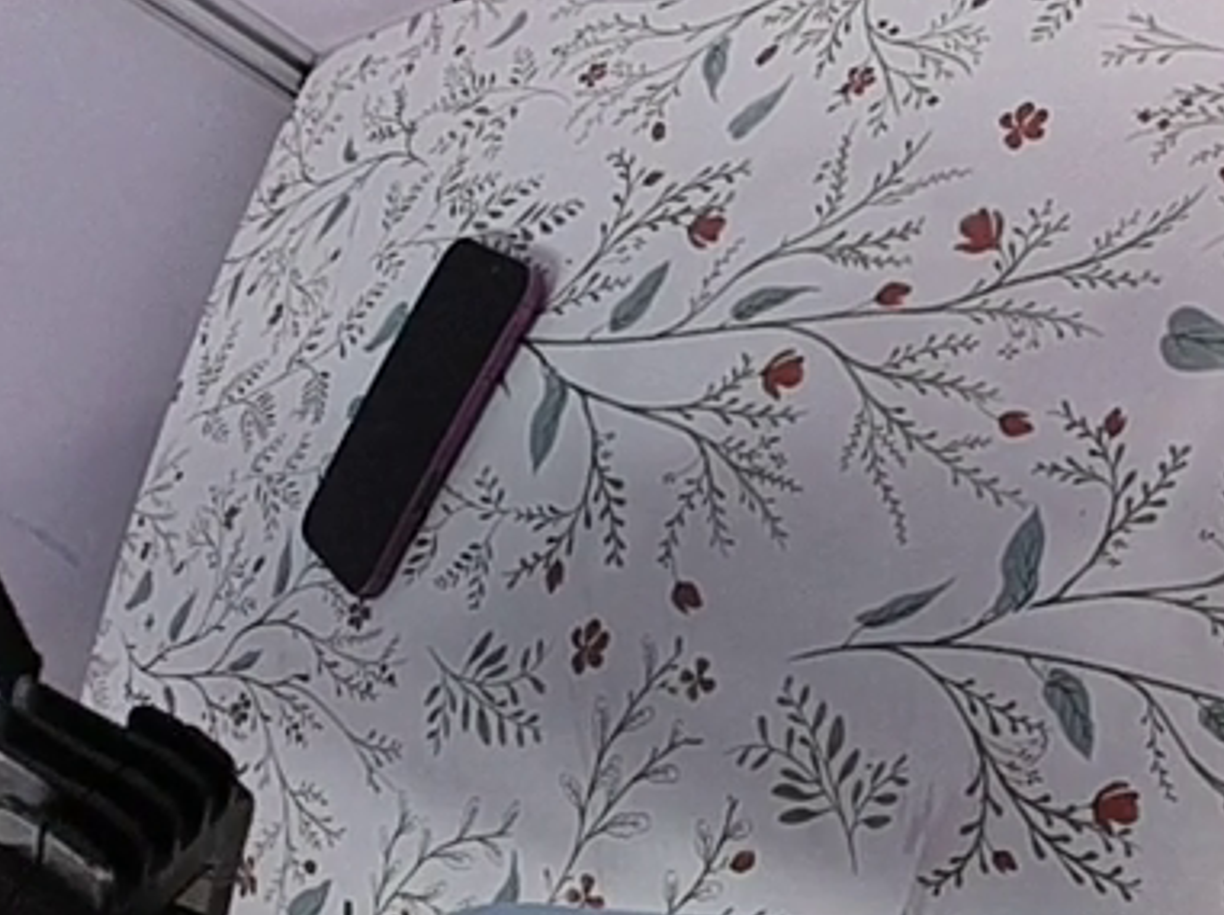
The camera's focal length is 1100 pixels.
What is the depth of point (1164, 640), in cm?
24.8
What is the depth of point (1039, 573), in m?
0.271
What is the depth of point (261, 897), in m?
0.411
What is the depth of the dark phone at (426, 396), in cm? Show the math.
Actual span ≈ 14.6 cm
Edge pixels: (331, 574), (503, 254)
Span in pixels = √((503 − 331)² + (574 − 254)²) = 363 px
Depth = focal length × actual span / span in pixels = 1100 × 14.6 / 363 = 44.2 cm
